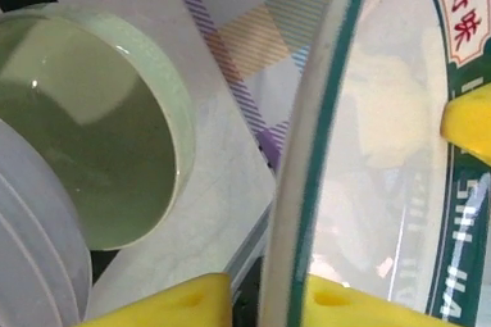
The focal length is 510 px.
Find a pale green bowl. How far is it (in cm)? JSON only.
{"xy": [76, 78], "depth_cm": 33.1}
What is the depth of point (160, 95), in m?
0.26
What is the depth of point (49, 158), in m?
0.34
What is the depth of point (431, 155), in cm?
21.0
